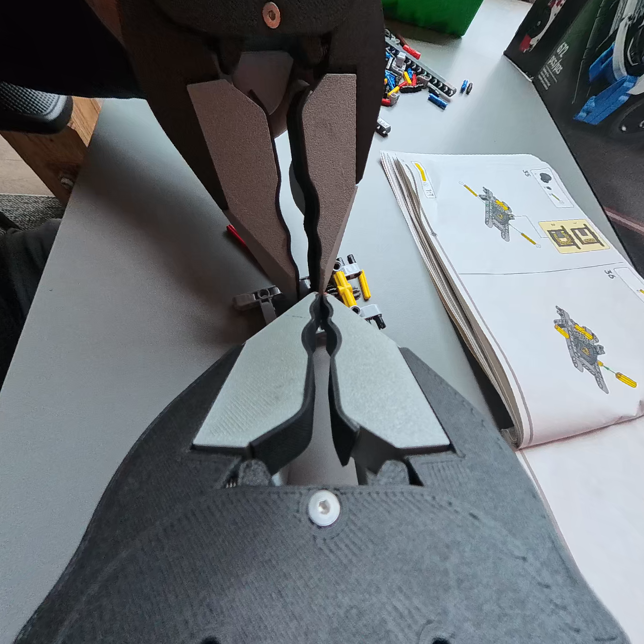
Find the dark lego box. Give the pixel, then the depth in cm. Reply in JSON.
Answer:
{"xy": [575, 69], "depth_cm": 32.4}

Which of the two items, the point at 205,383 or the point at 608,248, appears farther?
the point at 608,248

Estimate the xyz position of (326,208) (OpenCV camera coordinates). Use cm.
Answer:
(0.2, -5.4, 12.9)

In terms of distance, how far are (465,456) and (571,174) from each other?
1.297 feet

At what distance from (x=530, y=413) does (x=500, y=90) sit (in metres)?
0.43

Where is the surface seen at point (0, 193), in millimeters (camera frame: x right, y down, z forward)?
(-1113, -447, 937)

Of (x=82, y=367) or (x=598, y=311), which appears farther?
(x=598, y=311)

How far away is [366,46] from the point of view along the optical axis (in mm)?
104

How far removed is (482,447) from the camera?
64 millimetres

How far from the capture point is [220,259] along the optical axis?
18.7 centimetres

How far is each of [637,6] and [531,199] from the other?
0.22m

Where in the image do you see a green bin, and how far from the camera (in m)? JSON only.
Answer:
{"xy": [432, 14], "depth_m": 0.377}

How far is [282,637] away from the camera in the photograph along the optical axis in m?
0.04

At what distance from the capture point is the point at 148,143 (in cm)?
21.8

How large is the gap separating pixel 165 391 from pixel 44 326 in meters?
0.08

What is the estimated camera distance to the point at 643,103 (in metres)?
0.26

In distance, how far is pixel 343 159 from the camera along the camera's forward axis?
0.12m

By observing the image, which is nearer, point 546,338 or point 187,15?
point 187,15

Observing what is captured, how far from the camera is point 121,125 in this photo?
22.0 centimetres
